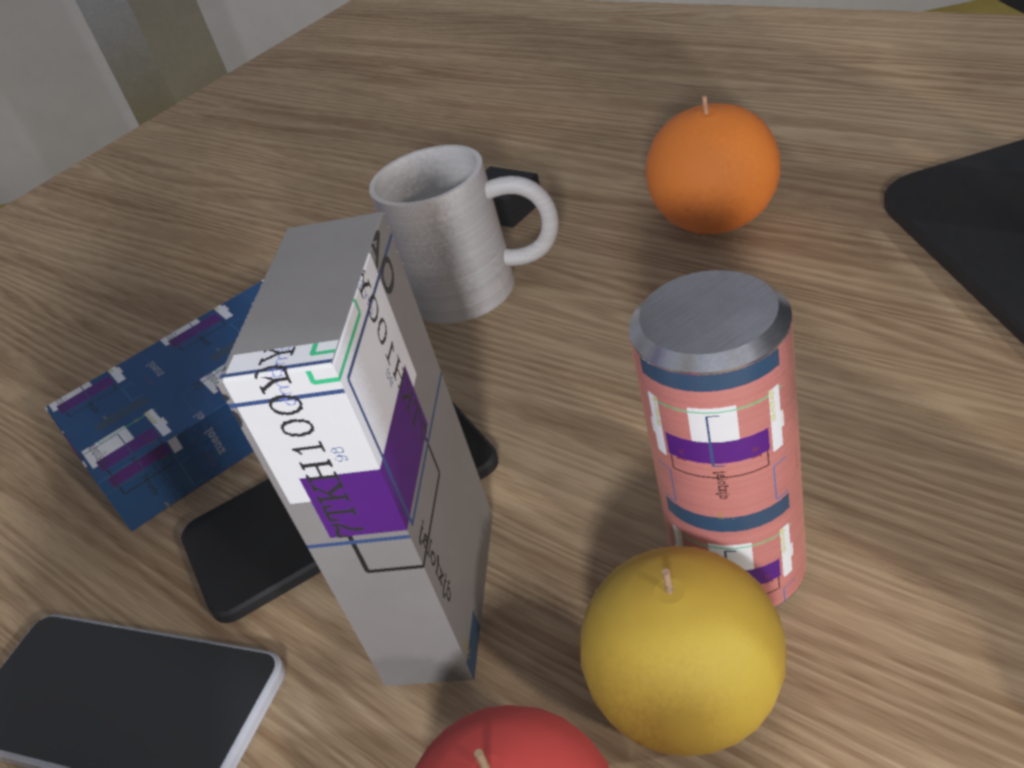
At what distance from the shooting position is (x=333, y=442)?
30.6cm

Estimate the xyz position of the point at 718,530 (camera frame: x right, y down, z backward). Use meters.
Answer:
(0.074, 0.053, -0.348)

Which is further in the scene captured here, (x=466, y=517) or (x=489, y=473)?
(x=489, y=473)

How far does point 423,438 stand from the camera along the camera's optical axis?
0.363m

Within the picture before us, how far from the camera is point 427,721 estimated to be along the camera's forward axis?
38.0cm

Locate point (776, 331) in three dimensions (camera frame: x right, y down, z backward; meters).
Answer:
(0.083, -0.016, -0.304)

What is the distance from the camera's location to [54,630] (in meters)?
0.452

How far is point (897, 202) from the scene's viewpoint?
0.554 m

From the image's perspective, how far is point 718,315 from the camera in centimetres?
31.4

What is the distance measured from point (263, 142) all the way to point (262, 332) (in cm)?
60.8

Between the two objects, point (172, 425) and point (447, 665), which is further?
point (172, 425)

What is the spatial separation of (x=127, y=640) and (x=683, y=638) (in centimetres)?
26.4

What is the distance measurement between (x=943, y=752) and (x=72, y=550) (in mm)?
416

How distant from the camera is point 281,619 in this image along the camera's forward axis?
0.437 m

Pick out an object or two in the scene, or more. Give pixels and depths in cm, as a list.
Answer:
- can (725, 421): 31.3 cm

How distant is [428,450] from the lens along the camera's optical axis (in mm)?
367

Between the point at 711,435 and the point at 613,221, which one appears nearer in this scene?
the point at 711,435

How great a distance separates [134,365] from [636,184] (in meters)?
0.341
